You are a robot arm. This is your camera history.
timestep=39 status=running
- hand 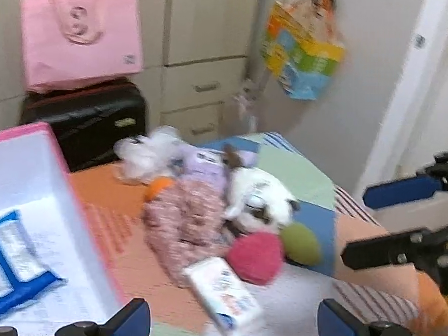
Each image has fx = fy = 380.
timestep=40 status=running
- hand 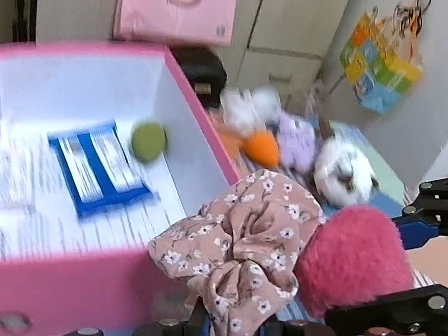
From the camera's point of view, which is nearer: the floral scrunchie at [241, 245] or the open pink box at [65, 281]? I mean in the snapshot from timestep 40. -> floral scrunchie
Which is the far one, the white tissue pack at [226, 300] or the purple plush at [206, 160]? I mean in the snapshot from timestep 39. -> purple plush
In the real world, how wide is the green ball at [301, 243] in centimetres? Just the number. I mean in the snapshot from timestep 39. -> 3.8
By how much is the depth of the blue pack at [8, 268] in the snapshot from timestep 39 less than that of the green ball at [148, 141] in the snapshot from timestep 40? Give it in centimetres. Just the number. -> 7.0
